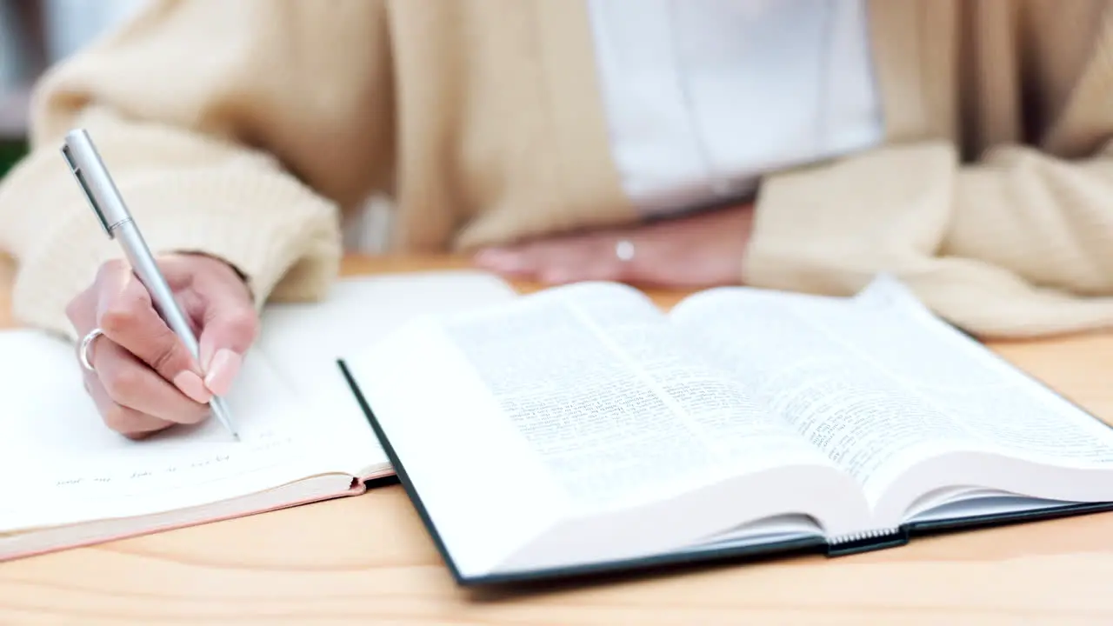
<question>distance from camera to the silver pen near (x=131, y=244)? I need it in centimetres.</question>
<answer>about 57 cm</answer>
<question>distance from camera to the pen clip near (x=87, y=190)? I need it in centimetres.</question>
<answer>about 57 cm</answer>
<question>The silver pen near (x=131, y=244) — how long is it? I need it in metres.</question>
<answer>about 0.13 m</answer>
